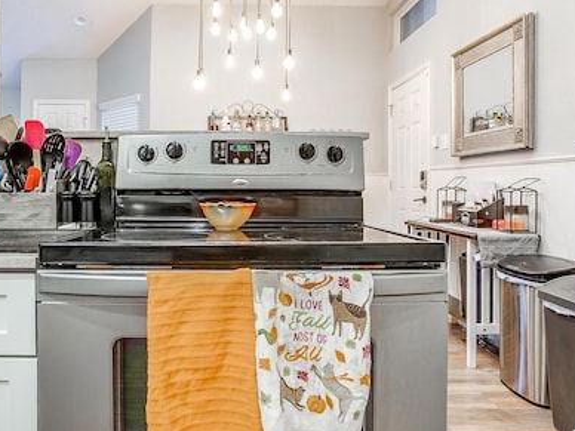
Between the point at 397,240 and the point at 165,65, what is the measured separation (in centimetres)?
530

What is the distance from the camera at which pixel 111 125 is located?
6699mm

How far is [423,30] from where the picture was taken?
4974 millimetres

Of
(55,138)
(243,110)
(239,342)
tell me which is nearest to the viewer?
(239,342)

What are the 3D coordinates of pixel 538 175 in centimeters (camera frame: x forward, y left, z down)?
(310, -138, -23)

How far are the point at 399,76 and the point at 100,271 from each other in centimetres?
511

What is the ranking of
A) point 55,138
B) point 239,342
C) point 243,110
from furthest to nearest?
point 243,110 → point 55,138 → point 239,342

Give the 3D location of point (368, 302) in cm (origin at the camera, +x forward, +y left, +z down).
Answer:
(112, -16, 18)

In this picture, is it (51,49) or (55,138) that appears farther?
(51,49)

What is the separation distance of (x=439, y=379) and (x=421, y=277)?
222 mm

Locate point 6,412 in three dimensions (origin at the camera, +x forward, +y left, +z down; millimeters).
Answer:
(1123, 602, 422)

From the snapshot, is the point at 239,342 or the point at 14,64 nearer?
the point at 239,342

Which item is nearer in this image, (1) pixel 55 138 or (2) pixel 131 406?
(2) pixel 131 406

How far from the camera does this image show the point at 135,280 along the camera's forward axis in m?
1.11

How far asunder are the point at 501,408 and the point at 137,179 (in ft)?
6.20

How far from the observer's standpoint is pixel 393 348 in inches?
46.4

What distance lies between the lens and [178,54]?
5.97m

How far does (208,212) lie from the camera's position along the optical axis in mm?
1472

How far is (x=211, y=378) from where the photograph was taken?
109cm

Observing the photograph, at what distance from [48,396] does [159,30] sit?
552 cm

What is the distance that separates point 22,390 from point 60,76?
6.68 metres

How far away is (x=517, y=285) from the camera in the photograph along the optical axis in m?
2.64

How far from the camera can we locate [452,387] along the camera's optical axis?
8.94 feet
